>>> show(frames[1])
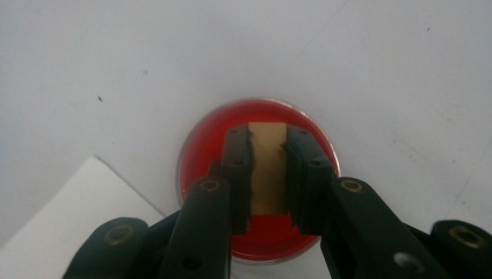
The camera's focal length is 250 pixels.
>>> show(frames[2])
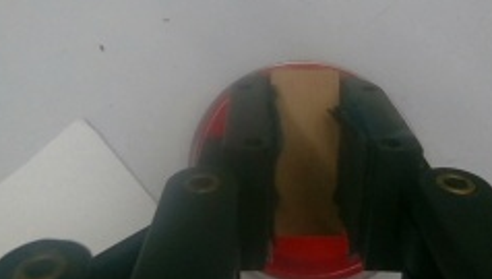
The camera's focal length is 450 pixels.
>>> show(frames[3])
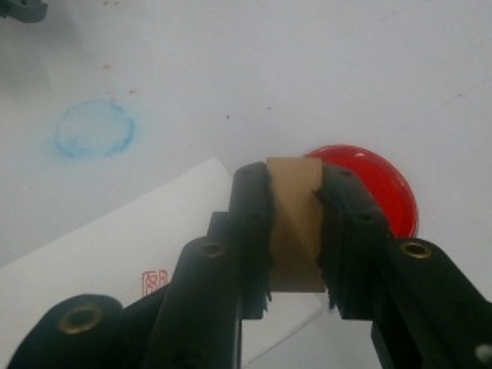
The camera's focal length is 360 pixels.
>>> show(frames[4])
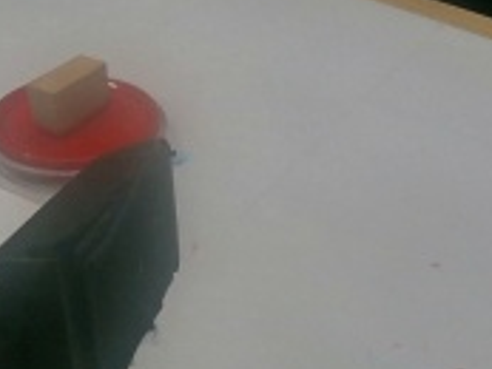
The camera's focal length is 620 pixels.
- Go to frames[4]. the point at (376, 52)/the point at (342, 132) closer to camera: The point at (342, 132)
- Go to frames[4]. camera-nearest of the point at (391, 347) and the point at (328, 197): The point at (391, 347)
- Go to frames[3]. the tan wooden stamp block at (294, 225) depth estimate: 95 mm
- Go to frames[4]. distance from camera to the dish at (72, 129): 294 mm
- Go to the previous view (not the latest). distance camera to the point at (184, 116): 238 mm
